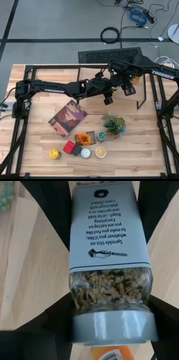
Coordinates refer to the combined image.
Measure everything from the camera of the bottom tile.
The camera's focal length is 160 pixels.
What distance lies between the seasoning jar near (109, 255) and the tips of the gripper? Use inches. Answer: 1.5 inches away.
